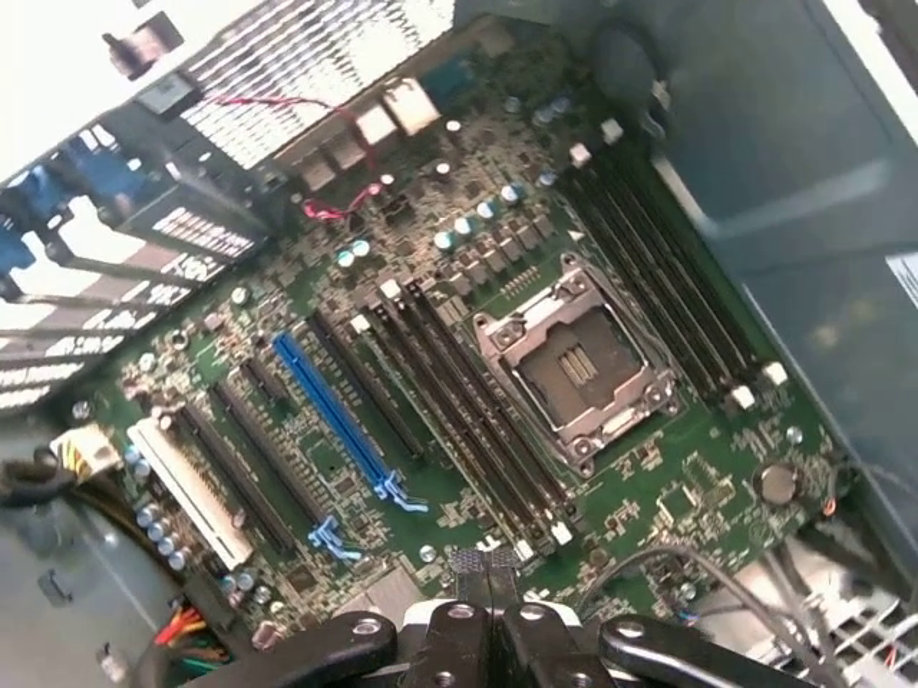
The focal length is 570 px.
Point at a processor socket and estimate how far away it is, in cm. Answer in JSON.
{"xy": [578, 354], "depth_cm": 29.8}
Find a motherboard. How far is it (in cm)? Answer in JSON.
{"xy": [502, 354], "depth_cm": 29.0}
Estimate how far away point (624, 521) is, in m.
0.302
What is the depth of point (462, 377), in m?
0.297
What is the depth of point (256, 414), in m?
0.295
